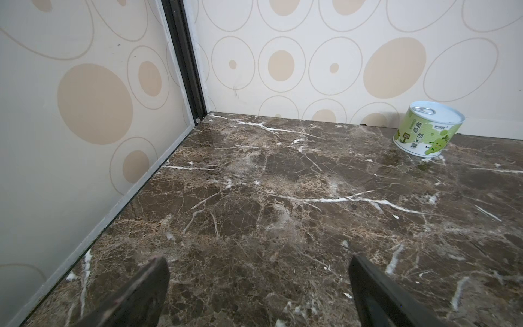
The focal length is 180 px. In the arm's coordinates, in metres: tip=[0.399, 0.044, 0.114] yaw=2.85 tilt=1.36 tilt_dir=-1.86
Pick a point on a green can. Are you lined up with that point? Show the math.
Green can: at (431, 123)
Going straight down, the gripper lands at: (260, 326)
Offset right in the image: about 0.273 m
Offset up in the image: about 0.214 m
Image right, in the arm's axes = (cos(yaw), sin(yaw)) = (cos(2.85), sin(2.85)) = (-0.958, 0.287)
Image up, in the arm's axes = (-sin(yaw), cos(yaw)) = (-0.287, -0.958)
Move = offset right * image right + offset up * image up = 0.273 * (-0.958, 0.287) + 0.214 * (-0.287, -0.958) = (-0.323, -0.127) m
Target = tip + move = (0.399, 0.044) + (-0.323, -0.127) = (0.076, -0.083) m
Length of the move = sqrt((-0.323)^2 + (-0.127)^2) = 0.347 m
Lined up (within 0.02 m)? 0.347 >= 0.02, so no
